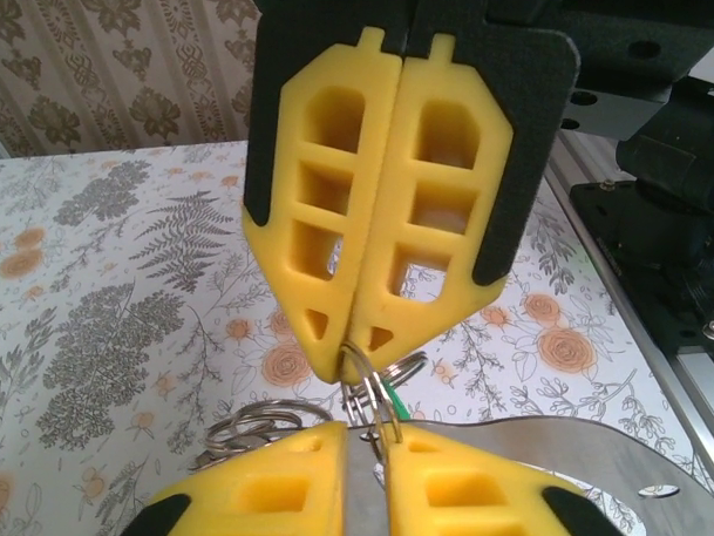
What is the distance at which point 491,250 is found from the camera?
7.7 cm

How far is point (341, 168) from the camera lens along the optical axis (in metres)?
0.080

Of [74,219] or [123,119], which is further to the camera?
[123,119]

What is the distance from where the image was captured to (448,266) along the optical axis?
8.5cm

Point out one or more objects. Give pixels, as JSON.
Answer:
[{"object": "green key", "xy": [398, 406]}]

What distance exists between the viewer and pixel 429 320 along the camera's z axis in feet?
0.276

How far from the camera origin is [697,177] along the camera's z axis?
0.288 meters

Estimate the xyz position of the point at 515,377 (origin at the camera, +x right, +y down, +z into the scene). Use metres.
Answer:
(0.110, 0.076, 0.316)

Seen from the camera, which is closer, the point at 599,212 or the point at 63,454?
the point at 63,454

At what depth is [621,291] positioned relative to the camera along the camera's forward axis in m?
0.367

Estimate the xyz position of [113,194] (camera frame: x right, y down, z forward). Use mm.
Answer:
(-279, -84, 520)

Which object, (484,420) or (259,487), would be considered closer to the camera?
(259,487)

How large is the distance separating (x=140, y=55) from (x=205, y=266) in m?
0.328

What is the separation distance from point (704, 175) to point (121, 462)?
41.3 cm

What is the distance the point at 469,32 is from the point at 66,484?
340 millimetres

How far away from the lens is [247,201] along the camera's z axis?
0.288ft

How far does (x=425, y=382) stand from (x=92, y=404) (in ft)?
0.783

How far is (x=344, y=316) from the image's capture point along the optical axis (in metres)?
0.088
